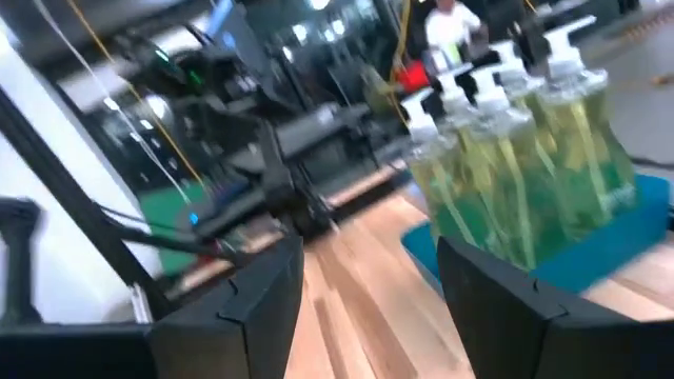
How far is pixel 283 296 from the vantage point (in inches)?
3.21

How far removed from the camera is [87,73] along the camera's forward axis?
309.1cm

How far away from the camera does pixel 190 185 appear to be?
355.0 cm

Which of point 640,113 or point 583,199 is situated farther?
point 640,113

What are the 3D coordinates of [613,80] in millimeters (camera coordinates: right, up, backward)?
(2289, 920, -2859)

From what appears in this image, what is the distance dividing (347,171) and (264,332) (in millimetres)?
3841

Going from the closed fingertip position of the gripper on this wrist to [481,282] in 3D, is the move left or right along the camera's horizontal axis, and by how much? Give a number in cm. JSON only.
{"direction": "right", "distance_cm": 2.2}

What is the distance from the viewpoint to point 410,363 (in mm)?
375

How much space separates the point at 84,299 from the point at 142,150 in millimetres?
1509

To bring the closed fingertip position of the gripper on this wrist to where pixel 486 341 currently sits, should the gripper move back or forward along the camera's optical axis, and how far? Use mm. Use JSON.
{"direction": "back", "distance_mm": 31}

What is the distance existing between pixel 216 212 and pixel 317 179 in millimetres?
2778

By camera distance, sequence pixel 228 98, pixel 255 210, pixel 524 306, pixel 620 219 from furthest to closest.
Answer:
pixel 255 210
pixel 228 98
pixel 620 219
pixel 524 306

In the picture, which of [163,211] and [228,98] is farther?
[163,211]

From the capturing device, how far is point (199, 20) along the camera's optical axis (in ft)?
10.714

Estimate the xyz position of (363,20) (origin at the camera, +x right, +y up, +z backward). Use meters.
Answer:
(0.222, 1.815, -3.658)

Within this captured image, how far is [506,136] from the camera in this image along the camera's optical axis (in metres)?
0.320

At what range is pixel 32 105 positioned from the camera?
9.367 ft

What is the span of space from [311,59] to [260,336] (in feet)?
12.599

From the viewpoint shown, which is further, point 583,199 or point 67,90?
point 67,90

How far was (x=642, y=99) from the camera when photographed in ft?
7.875

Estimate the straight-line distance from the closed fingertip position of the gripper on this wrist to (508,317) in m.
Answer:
0.047

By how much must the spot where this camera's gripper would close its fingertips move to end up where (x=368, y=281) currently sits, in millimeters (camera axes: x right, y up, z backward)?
(29, -129, -434)

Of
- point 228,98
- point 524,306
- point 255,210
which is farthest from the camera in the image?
point 255,210

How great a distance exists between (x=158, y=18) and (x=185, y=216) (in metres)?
2.818

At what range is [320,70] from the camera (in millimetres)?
3673

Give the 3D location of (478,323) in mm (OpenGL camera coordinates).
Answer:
(32, -32, -81)

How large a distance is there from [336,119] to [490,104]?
3.040 ft
